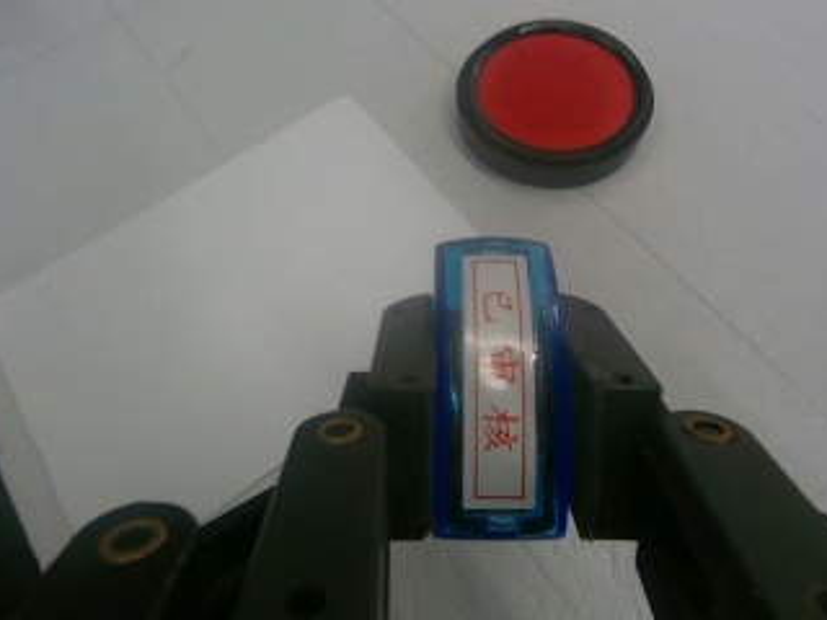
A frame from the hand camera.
Q: Image-space vertical direction of the red disc relative to the blue case at pixel (502, 368): up or down?
A: Up
Q: Given a maximum jaw aperture of 3.1 cm, is the red disc too wide to be grasped between the jaws?
A: Yes
Q: Where the paper at pixel (187, 337) is the reference, is the blue case at pixel (502, 368) right or left of it in the photo?
A: Right
Q: Which side of the image would the paper at pixel (187, 337) move toward on its way to the red disc, the left or the right?
A: Right
Q: The blue case at pixel (502, 368) is staying where it is; to get the paper at pixel (187, 337) there, must it go farther from the camera or closer to it?
A: Closer
Q: compared to the blue case at pixel (502, 368), is the red disc closer to or farther from the camera?
A: Farther
Q: Does the paper at pixel (187, 337) need to move down or up in the image so that it reaches the red disc?
A: Up
